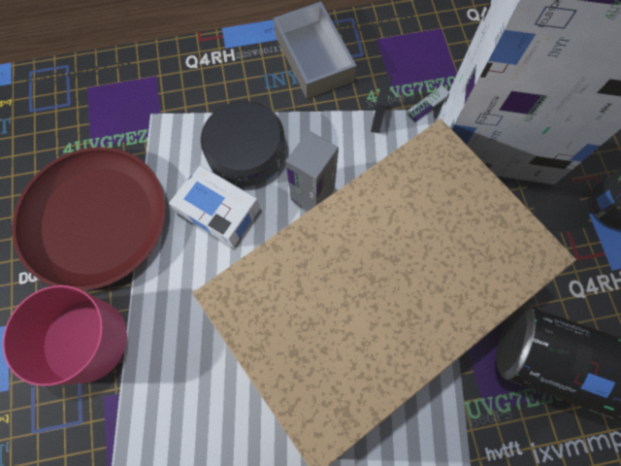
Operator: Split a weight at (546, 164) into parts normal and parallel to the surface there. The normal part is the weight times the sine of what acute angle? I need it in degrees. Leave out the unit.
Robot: 0
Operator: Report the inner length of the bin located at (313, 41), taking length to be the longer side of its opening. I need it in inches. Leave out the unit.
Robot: 3
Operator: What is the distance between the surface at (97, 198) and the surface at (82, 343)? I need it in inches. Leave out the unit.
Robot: 6
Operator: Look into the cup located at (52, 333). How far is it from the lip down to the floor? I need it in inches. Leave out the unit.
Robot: 2
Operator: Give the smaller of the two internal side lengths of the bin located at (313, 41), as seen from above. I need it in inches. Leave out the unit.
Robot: 2
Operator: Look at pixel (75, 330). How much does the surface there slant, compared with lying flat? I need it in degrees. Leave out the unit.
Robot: 0
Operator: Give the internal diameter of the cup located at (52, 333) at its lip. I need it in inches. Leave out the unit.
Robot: 3
